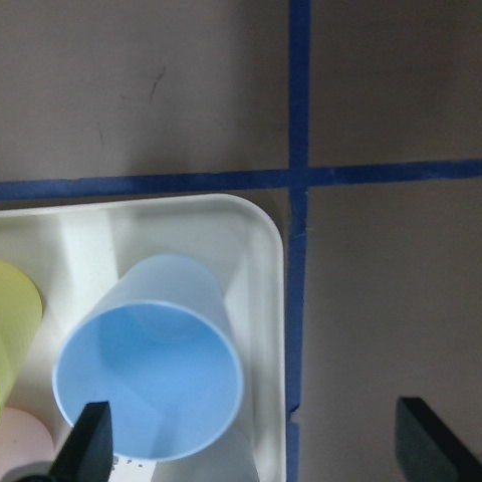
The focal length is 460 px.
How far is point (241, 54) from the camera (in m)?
0.248
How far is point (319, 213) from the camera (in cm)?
27.0
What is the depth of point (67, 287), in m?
0.281
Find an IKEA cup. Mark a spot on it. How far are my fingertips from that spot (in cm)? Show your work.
Where the fingertips would meet: pixel (250, 409), depth ~ 16.0 cm
IKEA cup: pixel (153, 351), depth ~ 26.2 cm
Ahead = object depth - fingertip depth = 26.2 - 16.0 = 10.2 cm
Right of the fingertips ~ -4.8 cm
Down from the fingertips ~ 0.5 cm
Total distance = sqrt(ahead**2 + right**2 + down**2) = sqrt(10.2**2 + (-4.8)**2 + 0.5**2) = 11.3 cm
